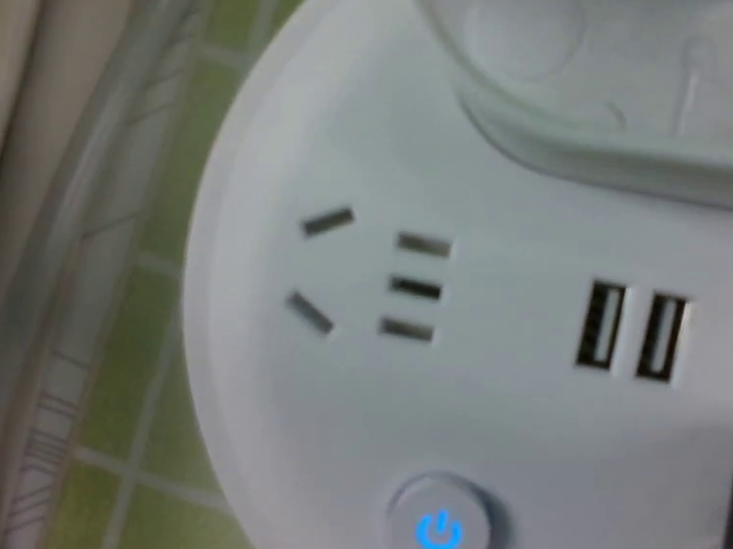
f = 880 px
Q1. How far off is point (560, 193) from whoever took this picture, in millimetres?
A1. Around 119 mm.

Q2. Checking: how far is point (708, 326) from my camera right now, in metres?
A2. Around 0.12 m.

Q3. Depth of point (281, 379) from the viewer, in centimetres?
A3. Around 13 cm.

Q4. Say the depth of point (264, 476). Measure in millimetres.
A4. Around 133 mm.

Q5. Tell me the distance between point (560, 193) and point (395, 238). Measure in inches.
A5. Around 1 in.

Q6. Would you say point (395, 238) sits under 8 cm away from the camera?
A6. No.

